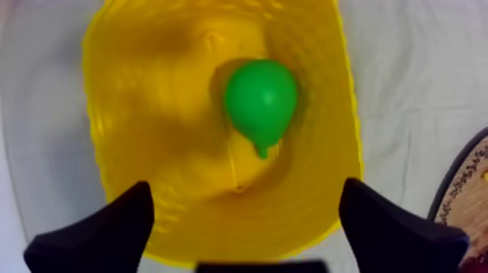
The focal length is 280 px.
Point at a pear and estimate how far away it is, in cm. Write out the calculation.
Position in the image: (261, 98)
Endpoints: (238, 130), (285, 66)
Span in pixels = sqrt((285 - 238)^2 + (130 - 66)^2) = 79 px
Actual span ≈ 7.1 cm
Distance from the camera = focal length * actual span / span in pixels = 280 * 7.1 / 79 = 25.2 cm
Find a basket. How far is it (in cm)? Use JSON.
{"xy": [131, 109], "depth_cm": 23.3}
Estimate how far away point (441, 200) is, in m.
0.31
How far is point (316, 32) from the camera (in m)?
0.20
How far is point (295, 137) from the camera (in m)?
0.28
